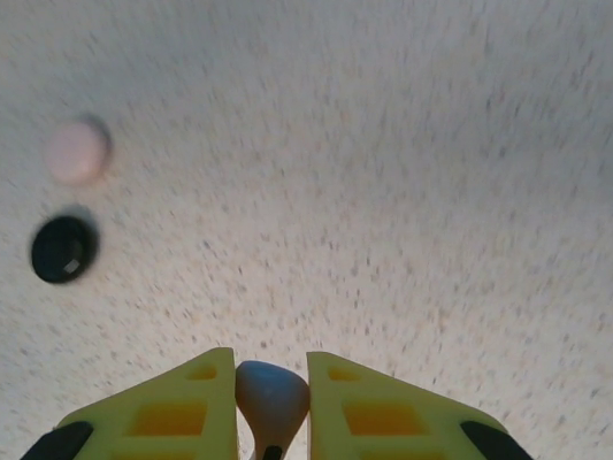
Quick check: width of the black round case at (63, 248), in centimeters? The black round case at (63, 248): about 4.7 centimeters.
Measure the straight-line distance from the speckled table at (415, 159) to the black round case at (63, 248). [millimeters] Around 238 millimeters, point to point.
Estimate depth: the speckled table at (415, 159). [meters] Around 0.273 meters.
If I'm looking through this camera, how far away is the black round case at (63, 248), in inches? Its depth is about 12.0 inches.
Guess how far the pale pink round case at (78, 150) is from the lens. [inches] Around 12.5 inches.
